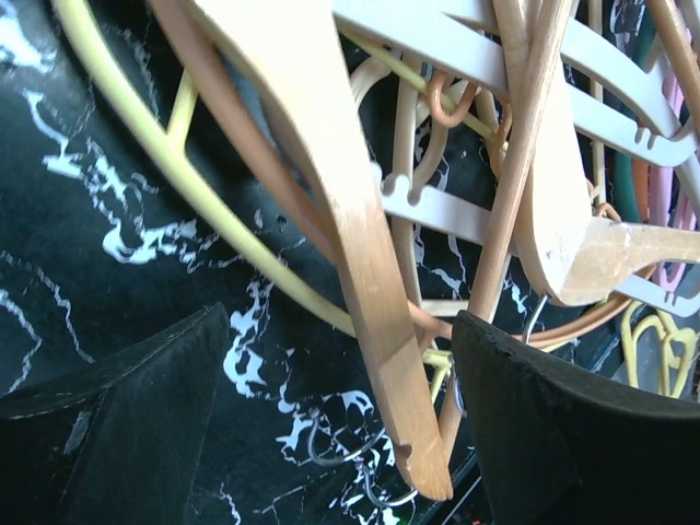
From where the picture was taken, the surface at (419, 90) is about seventeen centimetres away.
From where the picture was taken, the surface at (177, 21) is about eleven centimetres away.
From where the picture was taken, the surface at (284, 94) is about eleven centimetres away.
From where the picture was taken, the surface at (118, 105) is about thirteen centimetres away.
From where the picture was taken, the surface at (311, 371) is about twenty-one centimetres away.
